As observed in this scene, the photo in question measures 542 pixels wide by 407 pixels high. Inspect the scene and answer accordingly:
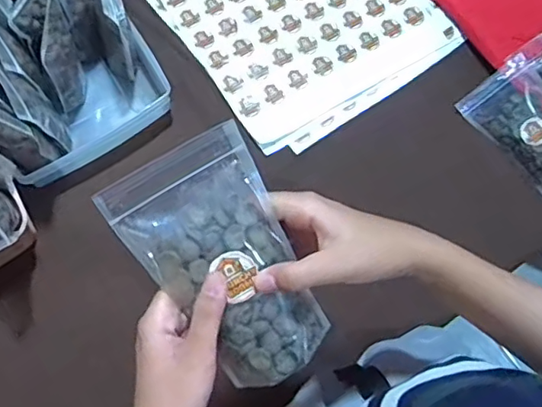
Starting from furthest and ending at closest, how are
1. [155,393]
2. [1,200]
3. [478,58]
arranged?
[478,58], [1,200], [155,393]

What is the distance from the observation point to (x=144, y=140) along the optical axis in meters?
0.707

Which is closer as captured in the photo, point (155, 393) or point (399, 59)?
point (155, 393)

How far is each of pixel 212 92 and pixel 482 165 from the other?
364 mm

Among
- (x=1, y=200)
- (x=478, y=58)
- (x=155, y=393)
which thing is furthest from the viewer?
(x=478, y=58)

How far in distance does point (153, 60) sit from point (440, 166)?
401 mm

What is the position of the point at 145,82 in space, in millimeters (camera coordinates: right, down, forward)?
(-166, -159, 716)

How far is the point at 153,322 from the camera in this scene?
1.222ft

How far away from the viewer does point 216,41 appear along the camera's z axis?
740 mm

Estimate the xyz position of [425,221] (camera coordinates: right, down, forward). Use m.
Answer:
(0.208, 0.023, 0.769)

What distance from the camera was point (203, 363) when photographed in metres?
0.368

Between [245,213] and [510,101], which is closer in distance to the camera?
[245,213]

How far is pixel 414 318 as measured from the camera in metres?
0.638

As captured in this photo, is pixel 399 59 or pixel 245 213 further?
pixel 399 59

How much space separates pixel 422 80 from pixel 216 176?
0.455 metres

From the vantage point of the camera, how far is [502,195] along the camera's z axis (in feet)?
2.410

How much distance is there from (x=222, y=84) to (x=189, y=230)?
38.9 centimetres

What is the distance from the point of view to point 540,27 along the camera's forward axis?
881 mm

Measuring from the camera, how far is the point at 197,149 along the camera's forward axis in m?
0.366

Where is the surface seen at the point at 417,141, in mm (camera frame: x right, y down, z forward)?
(195, -84, 753)

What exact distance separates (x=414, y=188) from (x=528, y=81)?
197 mm

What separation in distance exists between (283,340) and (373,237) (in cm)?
9.2

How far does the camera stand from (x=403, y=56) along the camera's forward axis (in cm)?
76.1
